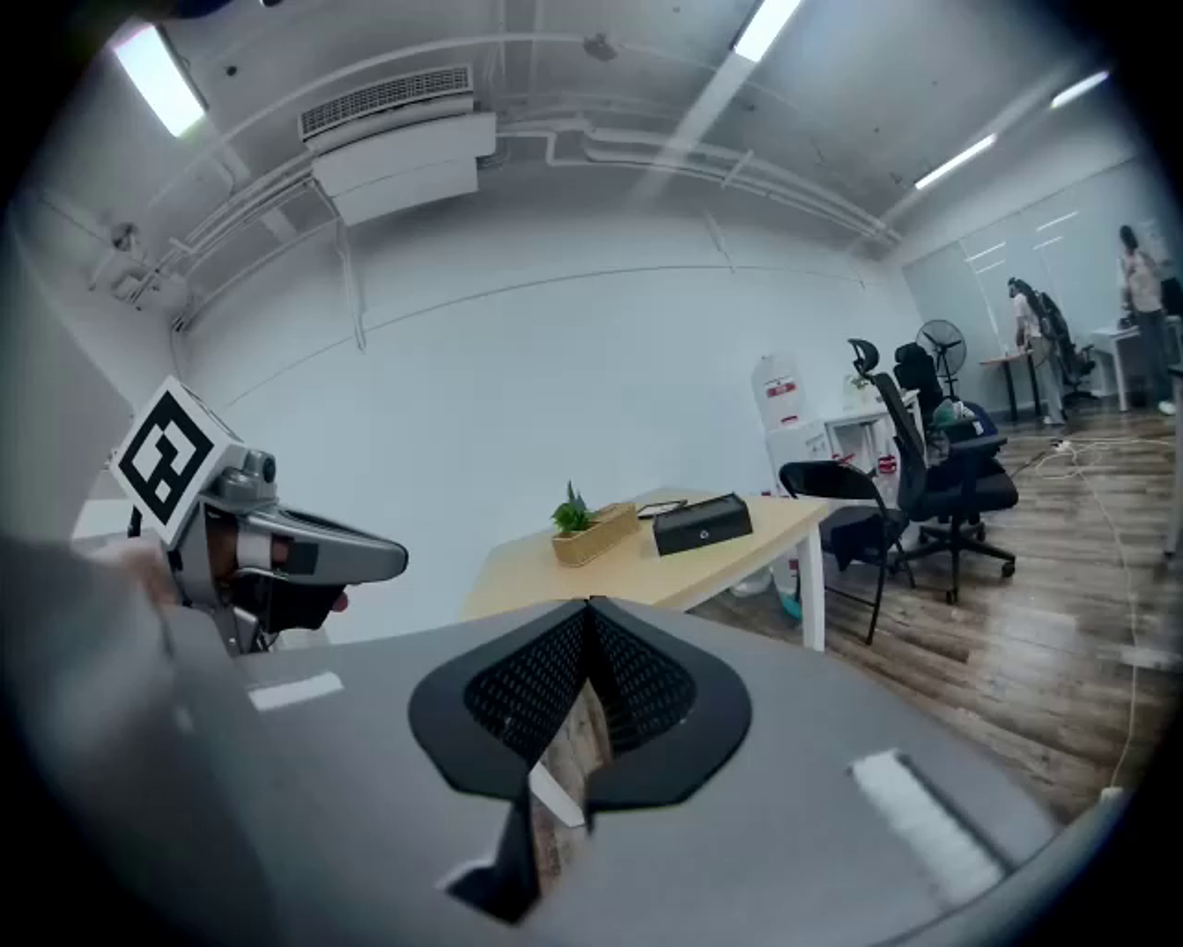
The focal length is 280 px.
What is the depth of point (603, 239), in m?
1.563
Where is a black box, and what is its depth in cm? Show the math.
Position in the image: (703, 522)
Opposite edges: (655, 535), (747, 512)
Span in pixels = √((747 - 655)² + (535 - 512)²) = 95 px
True span ≈ 23.8 cm
Distance from the camera = focal length · true span / span in pixels = 280 · 23.8 / 95 = 70.1 cm
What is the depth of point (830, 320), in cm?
208.4
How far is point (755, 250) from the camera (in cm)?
188.5
